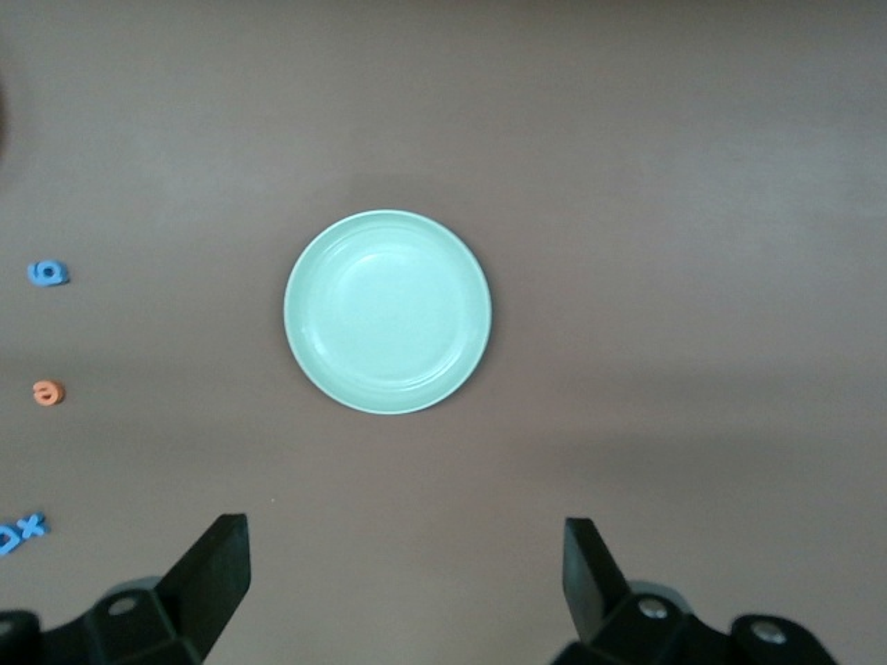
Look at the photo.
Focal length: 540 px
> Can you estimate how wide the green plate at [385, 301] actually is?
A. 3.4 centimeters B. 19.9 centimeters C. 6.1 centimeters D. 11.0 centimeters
B
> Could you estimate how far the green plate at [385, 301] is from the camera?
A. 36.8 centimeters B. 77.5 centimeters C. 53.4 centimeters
C
